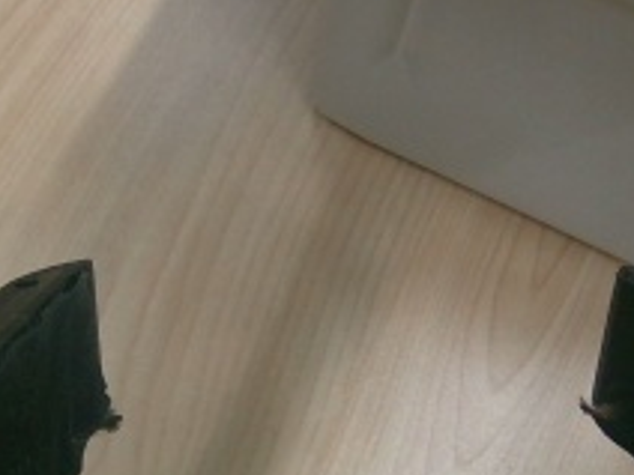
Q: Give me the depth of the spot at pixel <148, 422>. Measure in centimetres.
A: 20.6 centimetres.
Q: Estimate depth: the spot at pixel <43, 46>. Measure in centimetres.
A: 24.2 centimetres.
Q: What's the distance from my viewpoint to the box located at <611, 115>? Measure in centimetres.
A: 16.8 centimetres.
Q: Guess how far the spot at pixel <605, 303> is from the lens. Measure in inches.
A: 9.1 inches.
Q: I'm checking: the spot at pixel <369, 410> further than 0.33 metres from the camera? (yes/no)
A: No.
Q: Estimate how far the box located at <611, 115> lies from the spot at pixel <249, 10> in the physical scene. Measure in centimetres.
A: 14.3 centimetres.
